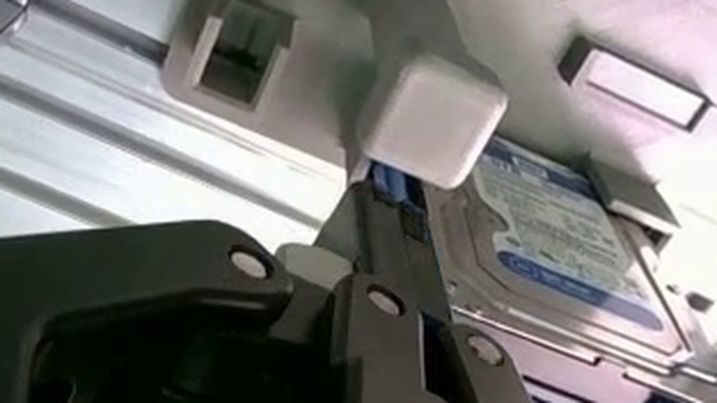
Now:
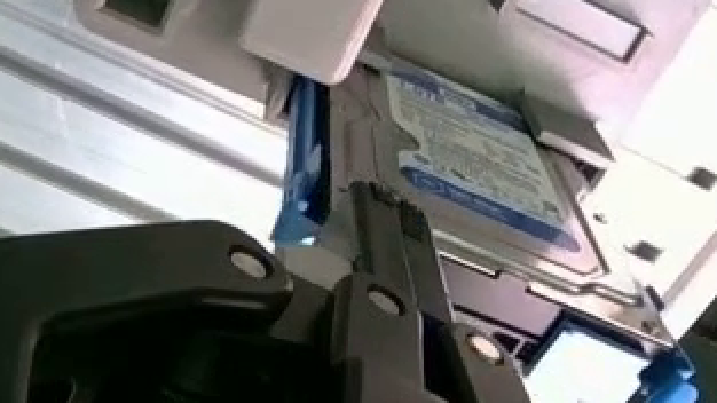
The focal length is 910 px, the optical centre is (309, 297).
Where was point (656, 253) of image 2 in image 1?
[707, 303]
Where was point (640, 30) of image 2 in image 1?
[704, 102]
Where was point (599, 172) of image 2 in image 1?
[664, 237]
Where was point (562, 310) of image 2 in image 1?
[653, 392]
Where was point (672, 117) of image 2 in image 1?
out of view
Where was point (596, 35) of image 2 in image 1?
[662, 105]
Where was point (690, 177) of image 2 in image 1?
out of view
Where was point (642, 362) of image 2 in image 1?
out of view
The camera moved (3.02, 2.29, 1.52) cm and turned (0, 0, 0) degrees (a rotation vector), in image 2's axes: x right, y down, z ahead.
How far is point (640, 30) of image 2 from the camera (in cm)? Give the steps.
Match in image 1: (704, 102)
Lens distortion: small
With the camera's turn undone = (704, 102) rotated by (0, 0, 0) degrees = (704, 102)
Parallax in y = 102 − 30 = 72 px
Pixels from centre = 102 − 297 = -195 px
Depth = (focal length × move down − pixels from centre × move ahead) ÷ parallax = (910 × 2.29 − (-195) × 1.52) ÷ 72 = (2083.9 − (-296.4)) ÷ 72 = 2380.3 ÷ 72 = 33.1 cm
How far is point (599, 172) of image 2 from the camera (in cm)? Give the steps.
Match in image 1: (664, 237)
Lens distortion: small
With the camera's turn undone = (664, 237) rotated by (0, 0, 0) degrees = (664, 237)
Parallax in x = 664 − 599 = 65 px
Pixels from centre = 664 − 309 = 355 px
Depth = (focal length × move right − pixels from centre × move ahead) ÷ parallax = (910 × 3.02 − 355 × 1.52) ÷ 65 = (2748.2 − 539.6) ÷ 65 = 2208.6 ÷ 65 = 34.0 cm
